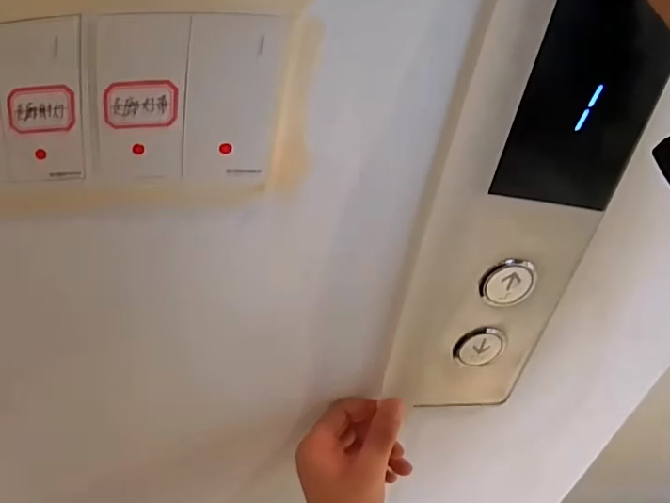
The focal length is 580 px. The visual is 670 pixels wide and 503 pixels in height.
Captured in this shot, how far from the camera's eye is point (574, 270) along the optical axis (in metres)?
0.33

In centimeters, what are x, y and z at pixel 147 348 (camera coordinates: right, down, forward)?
(-11.6, 5.5, 33.8)

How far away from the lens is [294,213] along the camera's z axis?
0.961 ft

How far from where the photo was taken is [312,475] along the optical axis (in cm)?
35.4

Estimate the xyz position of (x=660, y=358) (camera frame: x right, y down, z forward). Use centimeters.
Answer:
(26.1, 7.8, 40.5)

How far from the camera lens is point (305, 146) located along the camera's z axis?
0.27 m

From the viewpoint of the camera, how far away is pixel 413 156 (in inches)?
11.24

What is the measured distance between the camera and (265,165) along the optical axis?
0.27m

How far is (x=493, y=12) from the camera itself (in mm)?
231

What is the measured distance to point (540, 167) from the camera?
0.906 ft

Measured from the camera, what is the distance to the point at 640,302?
362mm
